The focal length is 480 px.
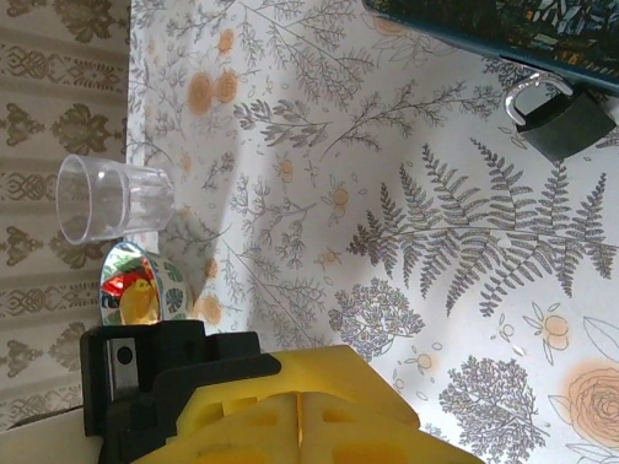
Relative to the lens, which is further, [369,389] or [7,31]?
[7,31]

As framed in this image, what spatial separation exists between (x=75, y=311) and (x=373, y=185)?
47.9 centimetres

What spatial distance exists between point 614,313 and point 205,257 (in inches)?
12.97

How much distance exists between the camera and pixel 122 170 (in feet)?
1.475

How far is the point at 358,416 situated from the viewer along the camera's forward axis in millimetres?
79

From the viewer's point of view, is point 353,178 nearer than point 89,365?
No

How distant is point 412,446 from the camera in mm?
69

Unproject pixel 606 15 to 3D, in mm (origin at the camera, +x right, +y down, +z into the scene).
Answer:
(98, -72, 161)

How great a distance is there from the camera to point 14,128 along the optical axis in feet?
1.751

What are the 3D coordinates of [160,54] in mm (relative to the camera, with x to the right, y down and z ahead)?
(-154, -183, 489)

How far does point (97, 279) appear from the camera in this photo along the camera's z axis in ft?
2.069

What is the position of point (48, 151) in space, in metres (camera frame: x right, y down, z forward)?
(-0.314, -0.097, 0.563)

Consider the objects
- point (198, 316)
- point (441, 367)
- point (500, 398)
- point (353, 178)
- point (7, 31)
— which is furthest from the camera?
point (7, 31)

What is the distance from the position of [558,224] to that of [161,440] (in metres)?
0.209

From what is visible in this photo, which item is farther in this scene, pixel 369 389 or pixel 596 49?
pixel 596 49

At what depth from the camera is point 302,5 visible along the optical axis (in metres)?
0.352

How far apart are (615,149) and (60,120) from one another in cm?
56.9

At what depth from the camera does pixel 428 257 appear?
293mm

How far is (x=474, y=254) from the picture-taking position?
273 millimetres

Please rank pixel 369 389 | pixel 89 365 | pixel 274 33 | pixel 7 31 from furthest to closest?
pixel 7 31 → pixel 274 33 → pixel 89 365 → pixel 369 389

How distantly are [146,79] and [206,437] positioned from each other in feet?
1.655

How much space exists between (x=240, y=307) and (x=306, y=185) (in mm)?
132

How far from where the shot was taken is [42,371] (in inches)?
23.47
